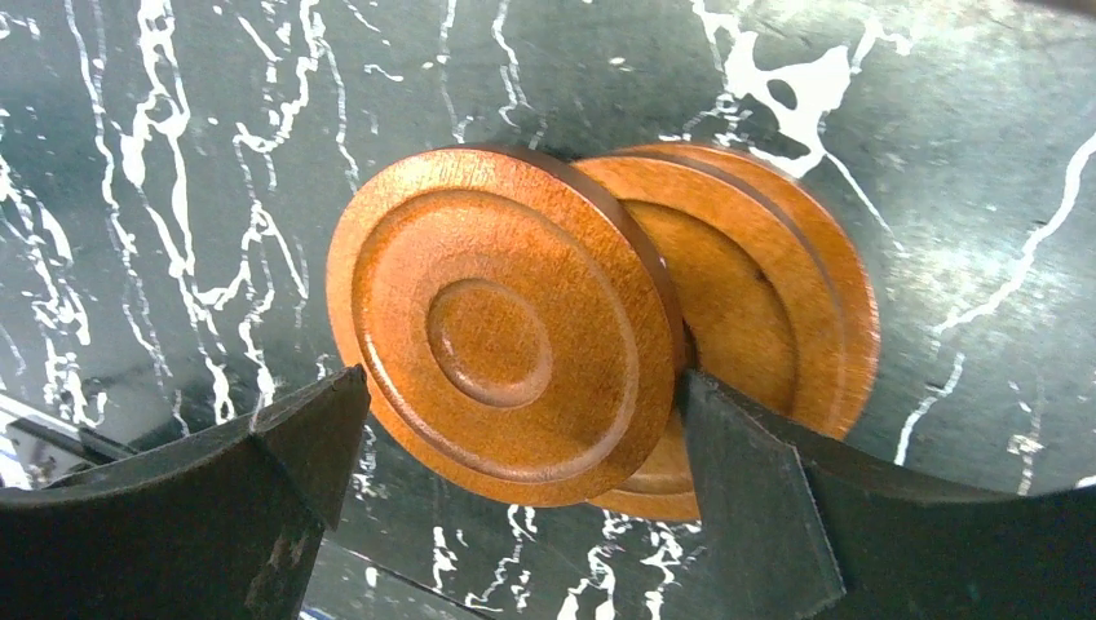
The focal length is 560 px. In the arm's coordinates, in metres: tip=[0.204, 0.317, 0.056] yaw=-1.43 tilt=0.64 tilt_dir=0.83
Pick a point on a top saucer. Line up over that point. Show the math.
Top saucer: at (504, 342)
Spot straight below the gripper: (531, 369)
Offset right in the picture ≈ -0.008 m
Offset up in the picture ≈ 0.007 m
Picture right, in the arm's axes = (cos(yaw), sin(yaw)) = (cos(-1.43), sin(-1.43)) = (0.140, -0.990)
Picture up, in the arm's axes = (-sin(yaw), cos(yaw)) = (0.990, 0.140)
Move = offset right × picture right + offset up × picture up = -0.008 × (0.140, -0.990) + 0.007 × (0.990, 0.140) = (0.006, 0.009) m
Goal = tip + move = (0.204, 0.317) + (0.006, 0.009) = (0.210, 0.326) m
Distance to move = √(0.006² + 0.009²) = 0.011 m
Lined up before the move (within 0.02 m)? 0.011 < 0.02, so yes
